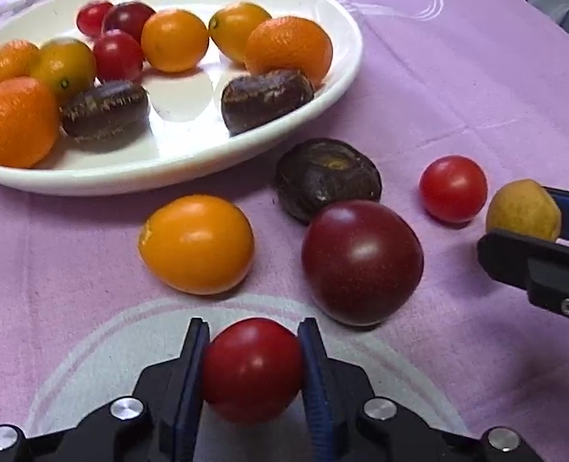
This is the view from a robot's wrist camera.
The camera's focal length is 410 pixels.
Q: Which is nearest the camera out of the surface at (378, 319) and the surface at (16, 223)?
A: The surface at (378, 319).
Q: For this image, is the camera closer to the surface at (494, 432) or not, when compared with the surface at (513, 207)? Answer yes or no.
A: Yes.
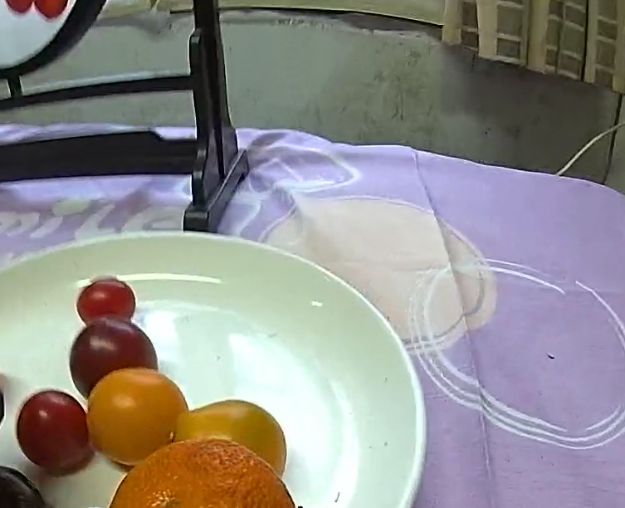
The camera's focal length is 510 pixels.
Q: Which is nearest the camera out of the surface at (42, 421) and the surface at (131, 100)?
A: The surface at (42, 421).
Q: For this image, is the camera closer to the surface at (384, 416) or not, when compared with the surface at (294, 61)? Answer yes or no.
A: Yes.
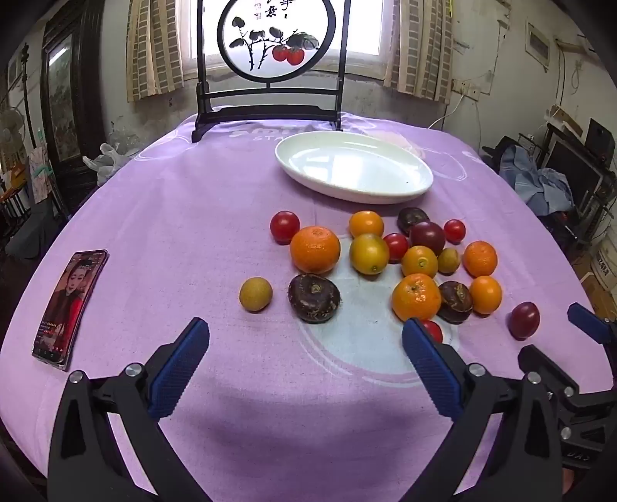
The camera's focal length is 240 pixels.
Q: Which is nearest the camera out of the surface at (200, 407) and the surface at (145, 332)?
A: The surface at (200, 407).
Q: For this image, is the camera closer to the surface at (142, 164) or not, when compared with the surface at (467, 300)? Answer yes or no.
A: No.
